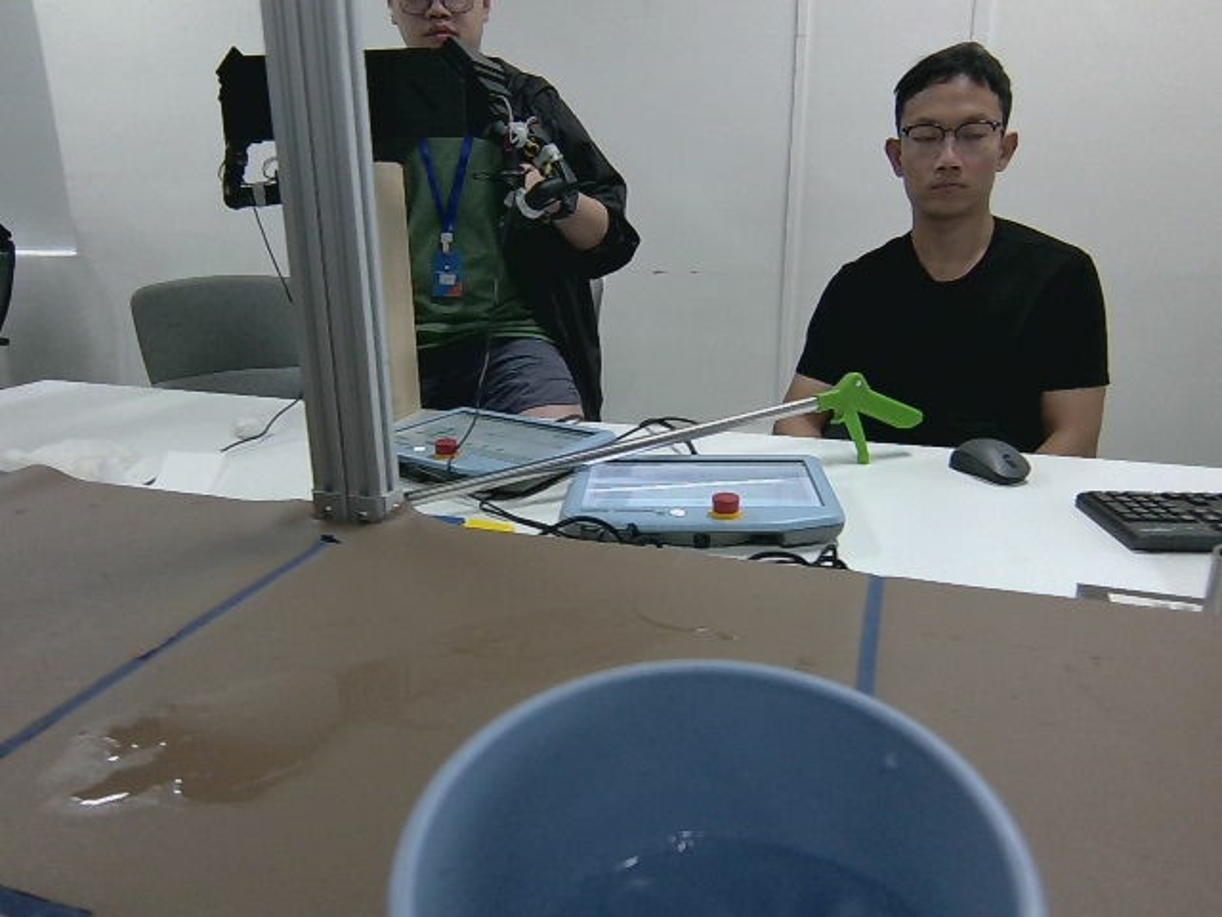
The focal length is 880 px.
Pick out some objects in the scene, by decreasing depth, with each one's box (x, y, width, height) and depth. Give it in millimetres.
blue badge: [432, 246, 32, 54]; 1662 mm
green reacher grabber: [817, 373, 105, 91]; 1149 mm
black computer mouse: [949, 437, 82, 48]; 1113 mm
black keyboard: [1075, 491, 147, 61]; 928 mm
aluminum profile post: [262, 0, 141, 522]; 598 mm

